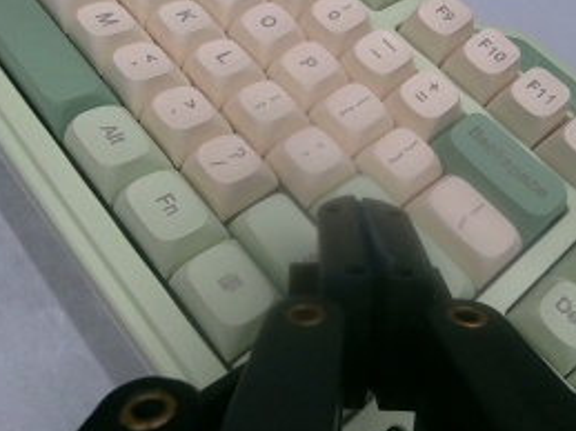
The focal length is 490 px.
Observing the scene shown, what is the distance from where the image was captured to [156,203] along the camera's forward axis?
110 mm

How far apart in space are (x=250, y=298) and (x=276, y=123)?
4.8cm

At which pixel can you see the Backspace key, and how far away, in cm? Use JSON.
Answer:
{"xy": [505, 165], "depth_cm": 12.2}

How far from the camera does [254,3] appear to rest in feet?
0.48

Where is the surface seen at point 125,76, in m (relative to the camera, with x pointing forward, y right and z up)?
(0.126, -0.041, 0.035)

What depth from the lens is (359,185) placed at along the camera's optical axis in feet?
0.39

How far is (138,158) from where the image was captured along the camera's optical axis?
11.5 centimetres

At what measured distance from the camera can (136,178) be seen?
115 mm

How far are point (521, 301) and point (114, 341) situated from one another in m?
0.10

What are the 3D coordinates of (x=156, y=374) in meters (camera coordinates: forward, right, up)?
(0.105, -0.028, -0.034)

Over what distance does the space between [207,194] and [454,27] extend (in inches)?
3.56

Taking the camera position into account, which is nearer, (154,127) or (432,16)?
(154,127)

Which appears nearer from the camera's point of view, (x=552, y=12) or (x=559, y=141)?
(x=559, y=141)

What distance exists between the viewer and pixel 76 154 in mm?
120

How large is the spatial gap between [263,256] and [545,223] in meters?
0.07

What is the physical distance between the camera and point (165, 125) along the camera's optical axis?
4.74 inches

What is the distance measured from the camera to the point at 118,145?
0.381 feet
